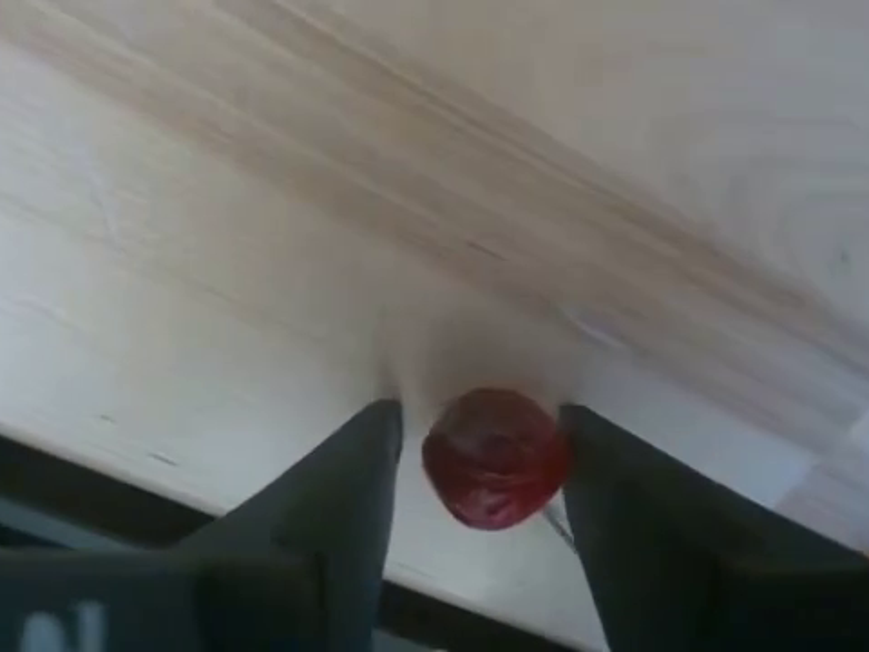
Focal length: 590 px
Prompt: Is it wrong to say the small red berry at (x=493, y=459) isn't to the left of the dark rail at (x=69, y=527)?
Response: No.

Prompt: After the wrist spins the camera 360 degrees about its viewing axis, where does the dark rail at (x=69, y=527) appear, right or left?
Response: Left.

